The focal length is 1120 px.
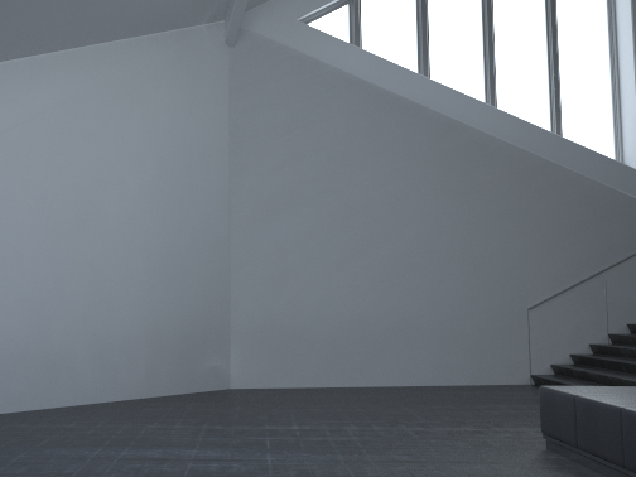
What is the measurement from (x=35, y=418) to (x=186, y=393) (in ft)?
13.6

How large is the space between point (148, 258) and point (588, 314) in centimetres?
821

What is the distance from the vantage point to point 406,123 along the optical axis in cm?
1929

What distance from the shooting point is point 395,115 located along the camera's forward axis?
19232mm

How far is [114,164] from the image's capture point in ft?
51.0

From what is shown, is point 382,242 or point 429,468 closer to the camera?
point 429,468

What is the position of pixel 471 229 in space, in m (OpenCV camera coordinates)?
(2.59, -0.18, 19.56)

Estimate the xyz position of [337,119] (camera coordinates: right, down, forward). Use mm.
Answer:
(326, -2005, 18875)

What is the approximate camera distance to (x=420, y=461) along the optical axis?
981 cm

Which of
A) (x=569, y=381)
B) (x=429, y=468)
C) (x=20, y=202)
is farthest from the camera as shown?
(x=569, y=381)

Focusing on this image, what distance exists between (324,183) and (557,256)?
4373 mm

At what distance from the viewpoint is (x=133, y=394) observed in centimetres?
1578

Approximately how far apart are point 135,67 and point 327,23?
4711 mm

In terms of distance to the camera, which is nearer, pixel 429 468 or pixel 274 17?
pixel 429 468

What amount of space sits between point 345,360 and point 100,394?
4876mm

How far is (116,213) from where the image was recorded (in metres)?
15.6

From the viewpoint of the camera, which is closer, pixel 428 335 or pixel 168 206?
pixel 168 206

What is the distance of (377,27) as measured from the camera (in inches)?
784

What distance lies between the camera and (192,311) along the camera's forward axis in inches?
675

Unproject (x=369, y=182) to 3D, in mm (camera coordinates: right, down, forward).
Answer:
(847, -950, 19004)

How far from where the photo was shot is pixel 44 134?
46.8 feet

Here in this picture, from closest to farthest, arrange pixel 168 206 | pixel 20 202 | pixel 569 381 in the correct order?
pixel 20 202, pixel 168 206, pixel 569 381

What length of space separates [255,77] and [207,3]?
1.69 m
